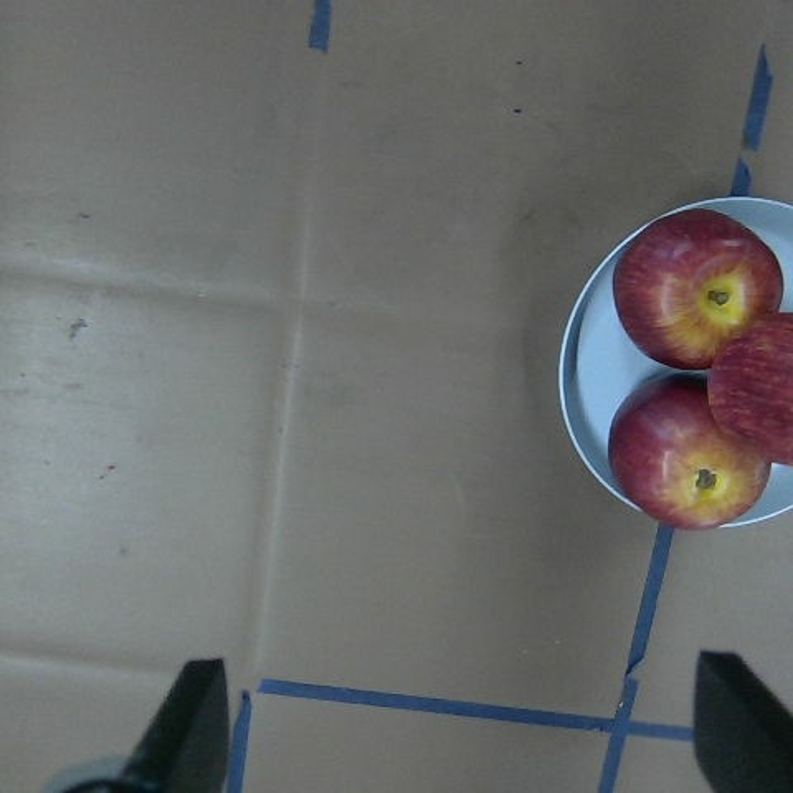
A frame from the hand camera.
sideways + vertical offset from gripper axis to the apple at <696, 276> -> 0.124 m to the right, 0.094 m up
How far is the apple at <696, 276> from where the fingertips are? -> about 0.259 m
